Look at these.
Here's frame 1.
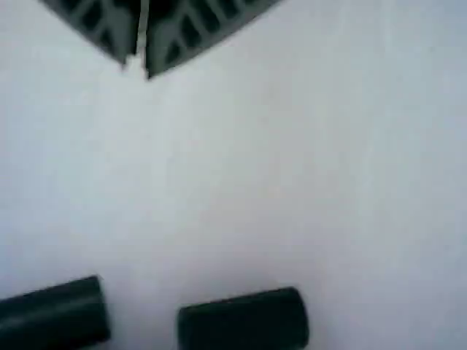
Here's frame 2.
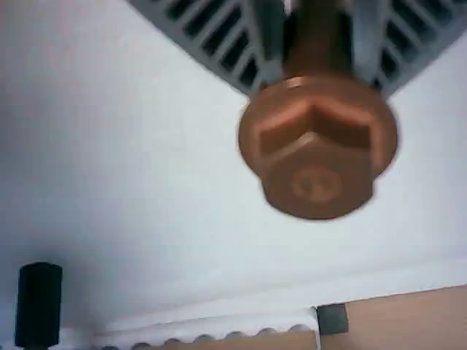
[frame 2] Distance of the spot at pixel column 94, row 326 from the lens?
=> ~24.1 cm.
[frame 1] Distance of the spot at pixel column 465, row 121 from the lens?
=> ~20.7 cm.
